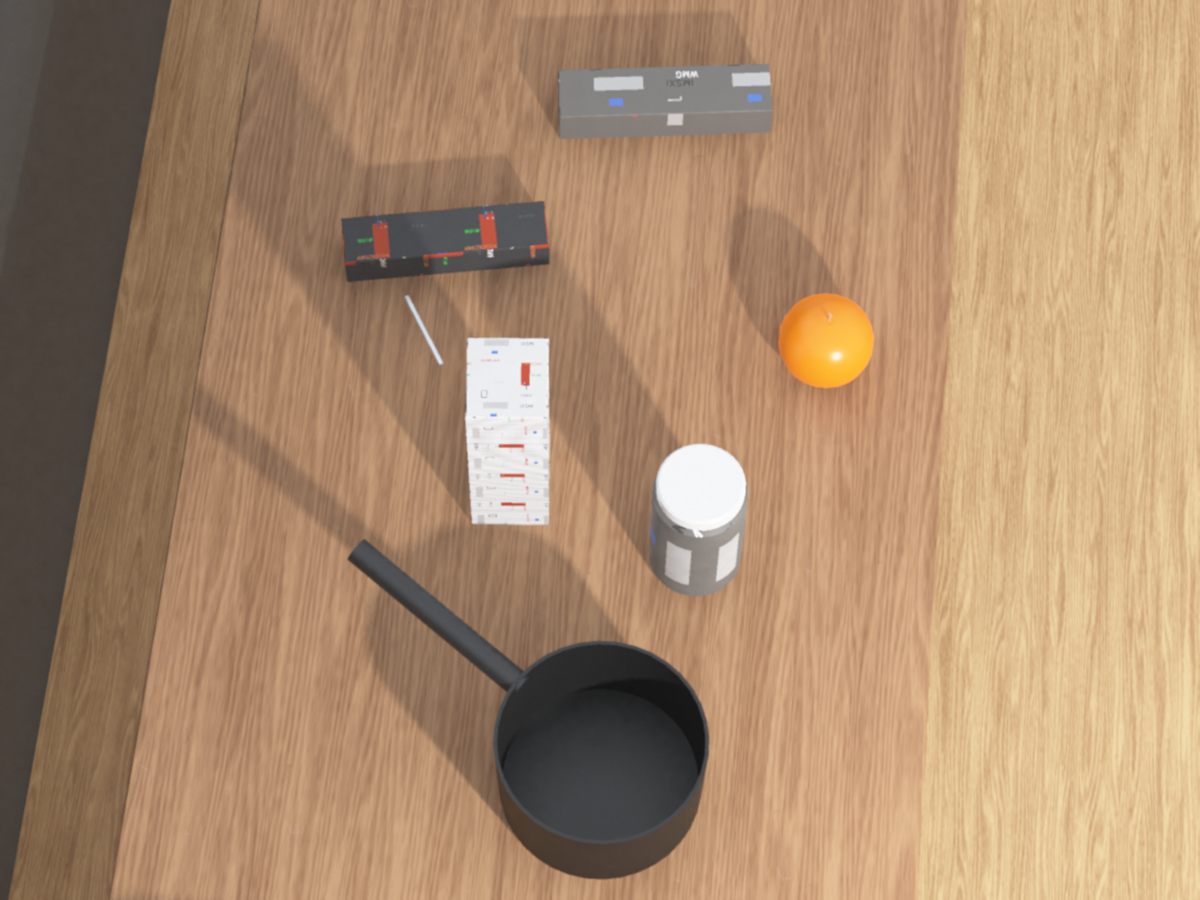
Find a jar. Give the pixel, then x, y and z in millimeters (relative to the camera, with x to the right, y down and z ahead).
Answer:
(697, 520), at (77, 56, 2618)

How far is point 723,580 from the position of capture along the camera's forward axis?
2.731m

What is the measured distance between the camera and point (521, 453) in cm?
265.0

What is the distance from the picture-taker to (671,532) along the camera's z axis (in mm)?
2644

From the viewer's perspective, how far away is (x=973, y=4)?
3.820m

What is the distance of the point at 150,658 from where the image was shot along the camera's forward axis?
2720 millimetres

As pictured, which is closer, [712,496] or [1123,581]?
[712,496]

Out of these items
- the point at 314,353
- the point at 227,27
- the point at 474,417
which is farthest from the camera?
the point at 227,27

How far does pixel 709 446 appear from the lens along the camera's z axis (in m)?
2.647

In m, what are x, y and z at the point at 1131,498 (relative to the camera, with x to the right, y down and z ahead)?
(0.571, 0.052, 3.548)

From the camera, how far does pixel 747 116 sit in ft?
9.567

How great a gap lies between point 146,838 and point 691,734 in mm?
446

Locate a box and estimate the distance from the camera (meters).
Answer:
(664, 101), 2.912 meters

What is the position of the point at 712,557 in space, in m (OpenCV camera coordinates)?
(0.091, 0.087, 2.674)

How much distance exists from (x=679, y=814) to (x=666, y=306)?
50.4 centimetres

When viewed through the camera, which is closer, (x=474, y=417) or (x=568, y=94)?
(x=474, y=417)

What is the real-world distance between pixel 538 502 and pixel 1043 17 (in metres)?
1.332

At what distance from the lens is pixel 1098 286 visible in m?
3.660

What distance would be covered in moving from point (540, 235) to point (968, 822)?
2.915 feet
